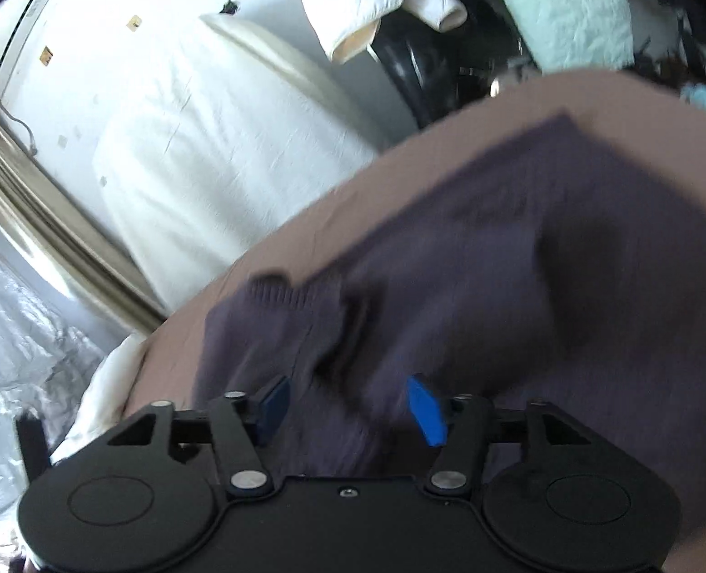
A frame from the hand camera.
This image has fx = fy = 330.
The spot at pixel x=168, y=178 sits 0.815 m from the camera.
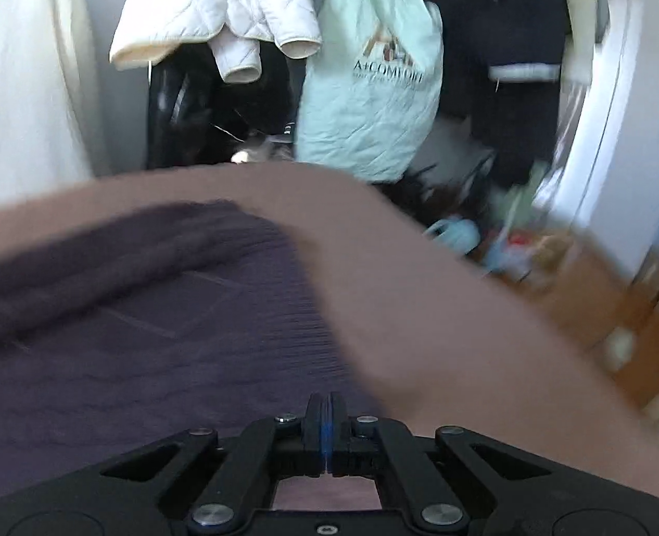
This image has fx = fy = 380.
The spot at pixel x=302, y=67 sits 0.883 m from the camera.
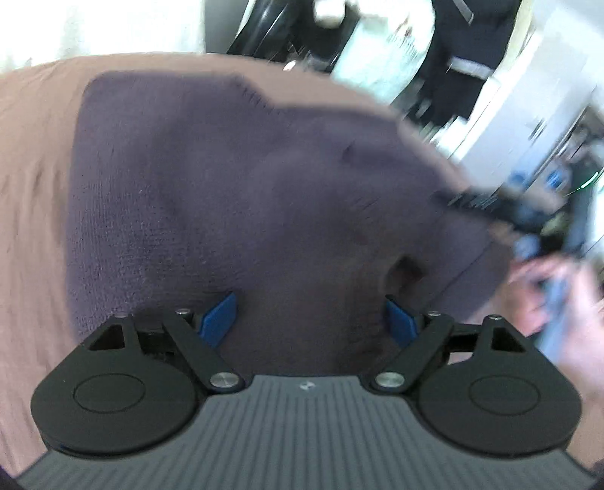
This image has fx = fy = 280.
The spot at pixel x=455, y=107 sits 1.272 m from the camera.
